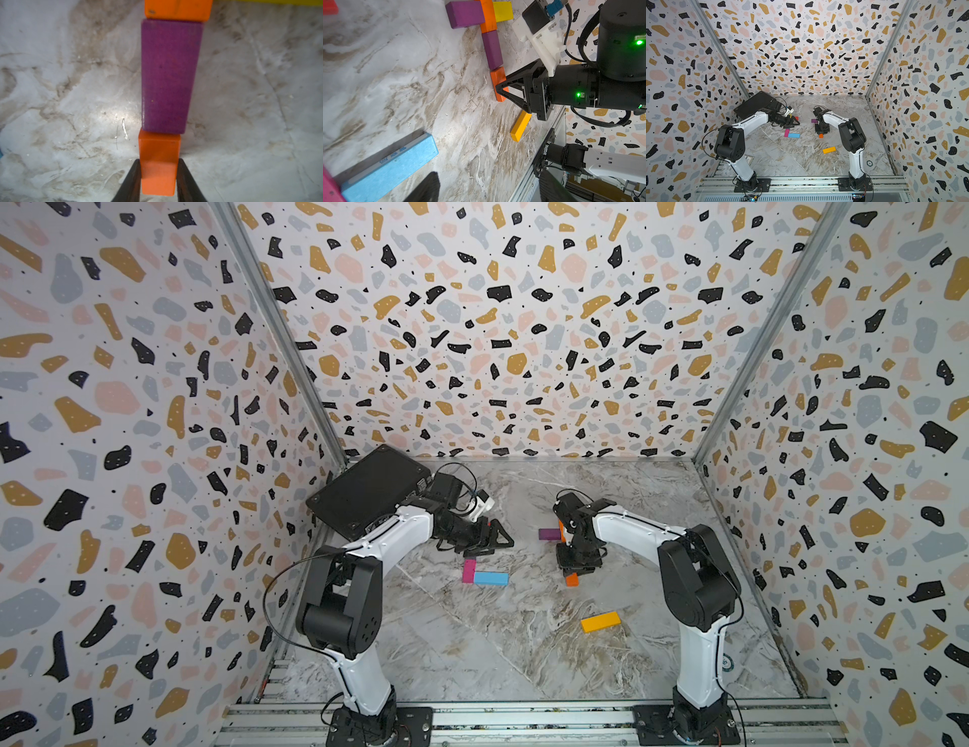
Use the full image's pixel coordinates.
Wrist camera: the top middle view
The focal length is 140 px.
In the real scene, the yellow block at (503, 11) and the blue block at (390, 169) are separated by 28.2cm, point to point.
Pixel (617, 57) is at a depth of 11.6cm.
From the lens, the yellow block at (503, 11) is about 25.8cm away.
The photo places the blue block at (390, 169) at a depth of 14.8cm.
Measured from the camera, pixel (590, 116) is 67.0cm away.
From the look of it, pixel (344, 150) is 13.3cm from the camera.
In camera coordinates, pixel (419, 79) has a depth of 17.5cm.
